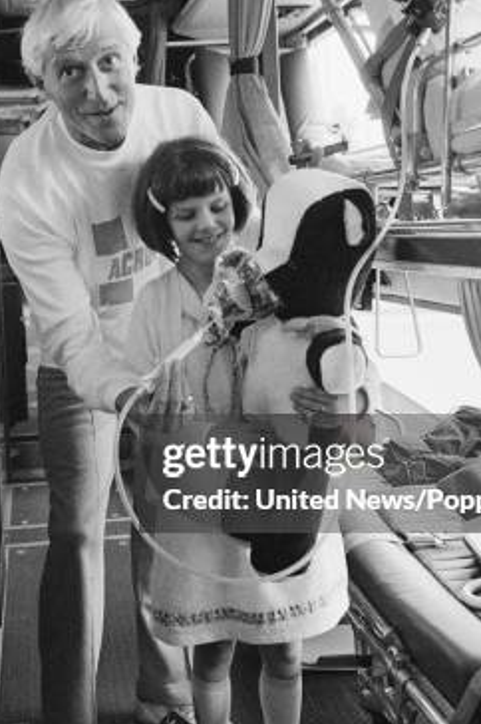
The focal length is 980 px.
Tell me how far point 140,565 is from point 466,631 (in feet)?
3.37

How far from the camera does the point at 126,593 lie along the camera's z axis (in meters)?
4.05

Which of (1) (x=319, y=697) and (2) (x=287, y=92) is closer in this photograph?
(1) (x=319, y=697)

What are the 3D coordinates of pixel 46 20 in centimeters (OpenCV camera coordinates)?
(-44, -76, 215)

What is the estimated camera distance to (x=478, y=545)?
2.54m

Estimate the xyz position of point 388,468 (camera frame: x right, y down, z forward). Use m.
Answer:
(0.52, 0.37, 3.53)

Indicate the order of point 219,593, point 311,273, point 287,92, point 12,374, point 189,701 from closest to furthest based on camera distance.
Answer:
point 311,273 → point 219,593 → point 189,701 → point 287,92 → point 12,374

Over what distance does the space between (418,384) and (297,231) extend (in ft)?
9.52

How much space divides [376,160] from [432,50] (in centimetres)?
119

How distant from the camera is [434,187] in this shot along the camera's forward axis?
2141 mm

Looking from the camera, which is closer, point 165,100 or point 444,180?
point 444,180

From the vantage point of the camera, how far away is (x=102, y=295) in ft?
7.95

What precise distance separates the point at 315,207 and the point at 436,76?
55 cm

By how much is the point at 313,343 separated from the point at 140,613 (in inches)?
57.5

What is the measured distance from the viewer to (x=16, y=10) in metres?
5.60

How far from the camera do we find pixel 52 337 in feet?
7.50

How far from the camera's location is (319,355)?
5.61 ft

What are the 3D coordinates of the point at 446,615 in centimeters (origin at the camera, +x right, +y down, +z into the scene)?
(44, 54, 216)

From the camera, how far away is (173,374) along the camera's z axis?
1.91 metres

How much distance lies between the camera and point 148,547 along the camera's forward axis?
263cm

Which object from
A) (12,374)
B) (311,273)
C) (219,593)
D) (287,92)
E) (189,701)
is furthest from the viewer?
(12,374)

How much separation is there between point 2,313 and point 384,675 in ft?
12.9

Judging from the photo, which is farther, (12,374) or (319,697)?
(12,374)
